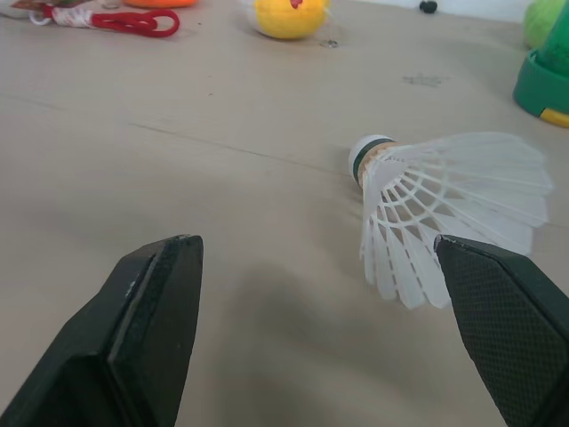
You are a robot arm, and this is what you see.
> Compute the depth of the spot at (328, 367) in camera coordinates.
I'd estimate 10.6 centimeters.
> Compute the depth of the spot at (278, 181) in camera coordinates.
I'd estimate 17.6 centimeters.
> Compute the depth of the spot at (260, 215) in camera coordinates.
I'd estimate 15.6 centimeters.
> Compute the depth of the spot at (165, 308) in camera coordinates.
I'd estimate 6.7 centimeters.
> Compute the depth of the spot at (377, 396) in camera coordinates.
I'd estimate 9.8 centimeters.
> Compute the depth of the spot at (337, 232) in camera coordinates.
I'd estimate 15.1 centimeters.
